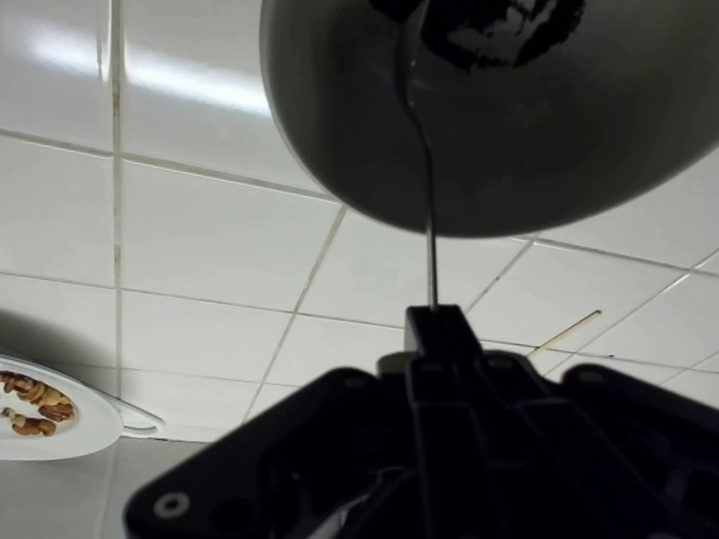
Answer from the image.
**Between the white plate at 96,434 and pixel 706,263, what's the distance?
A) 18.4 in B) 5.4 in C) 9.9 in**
A

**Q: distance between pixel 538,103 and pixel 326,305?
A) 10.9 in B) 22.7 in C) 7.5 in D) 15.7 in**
C

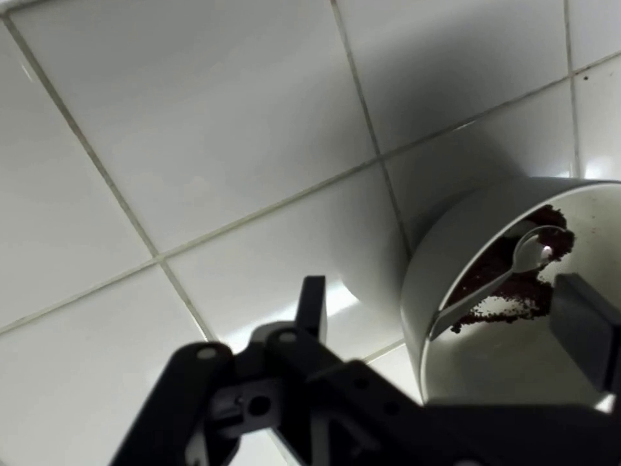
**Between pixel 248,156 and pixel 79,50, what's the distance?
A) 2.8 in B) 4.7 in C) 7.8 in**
A

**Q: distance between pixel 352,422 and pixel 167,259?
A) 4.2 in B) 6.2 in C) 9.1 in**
B

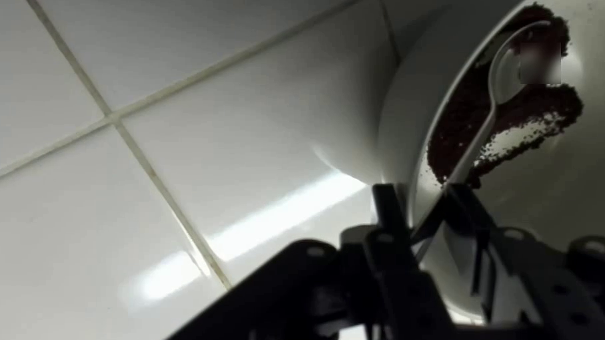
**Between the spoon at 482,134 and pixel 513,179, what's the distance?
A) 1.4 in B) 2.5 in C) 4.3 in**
A

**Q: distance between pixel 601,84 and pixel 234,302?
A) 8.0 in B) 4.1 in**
A

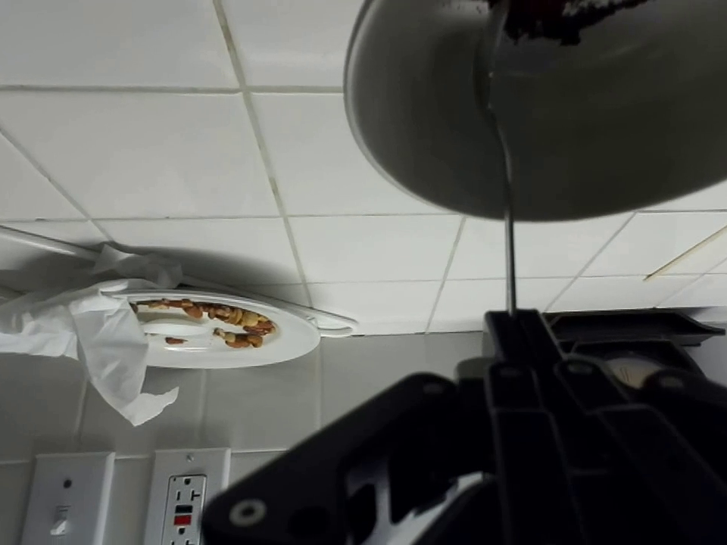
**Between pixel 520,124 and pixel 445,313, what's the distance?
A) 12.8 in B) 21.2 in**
A

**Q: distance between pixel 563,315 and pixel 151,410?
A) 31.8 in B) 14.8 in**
B

